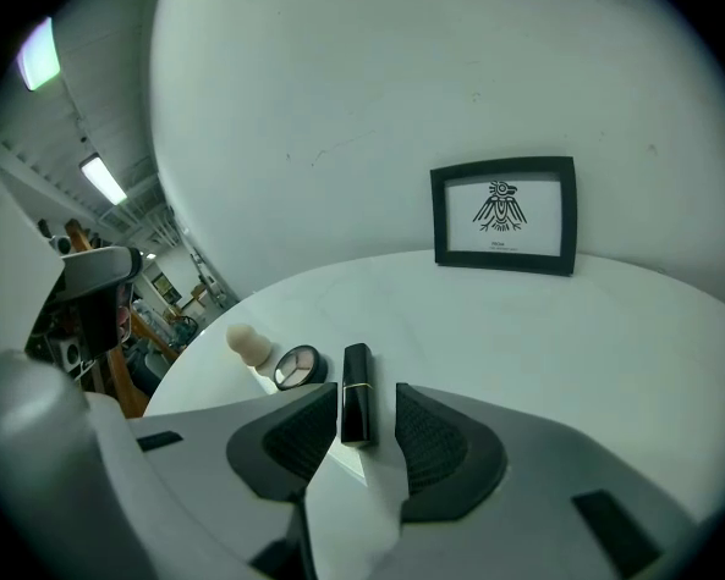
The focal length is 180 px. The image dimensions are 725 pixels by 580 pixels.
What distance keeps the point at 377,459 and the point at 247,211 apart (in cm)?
71.0

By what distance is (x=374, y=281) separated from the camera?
0.815 ft

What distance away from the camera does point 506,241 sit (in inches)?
6.41

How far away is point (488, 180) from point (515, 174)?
0.03 m

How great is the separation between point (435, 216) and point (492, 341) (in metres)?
0.15

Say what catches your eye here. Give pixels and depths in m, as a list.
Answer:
- compact [298, 366]: 0.153 m
- lipstick [357, 396]: 0.123 m

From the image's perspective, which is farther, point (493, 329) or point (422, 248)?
point (422, 248)

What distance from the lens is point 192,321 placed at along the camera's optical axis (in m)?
2.67

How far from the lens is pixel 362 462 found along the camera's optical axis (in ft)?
0.30

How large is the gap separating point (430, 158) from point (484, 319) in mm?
188

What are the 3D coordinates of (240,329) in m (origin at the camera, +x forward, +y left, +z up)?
(0.181, 0.136, -0.043)

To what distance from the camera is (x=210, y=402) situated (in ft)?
0.57

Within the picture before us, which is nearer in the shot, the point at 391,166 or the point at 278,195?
the point at 391,166

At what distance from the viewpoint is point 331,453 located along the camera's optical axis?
0.10 metres

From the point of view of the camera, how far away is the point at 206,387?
199mm

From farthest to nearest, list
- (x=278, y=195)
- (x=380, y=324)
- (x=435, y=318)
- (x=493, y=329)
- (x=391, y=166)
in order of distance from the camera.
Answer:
(x=278, y=195), (x=391, y=166), (x=380, y=324), (x=435, y=318), (x=493, y=329)

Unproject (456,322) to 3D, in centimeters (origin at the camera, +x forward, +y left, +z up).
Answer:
(15.0, -8.2, -2.9)

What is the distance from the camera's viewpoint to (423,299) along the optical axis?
188 millimetres
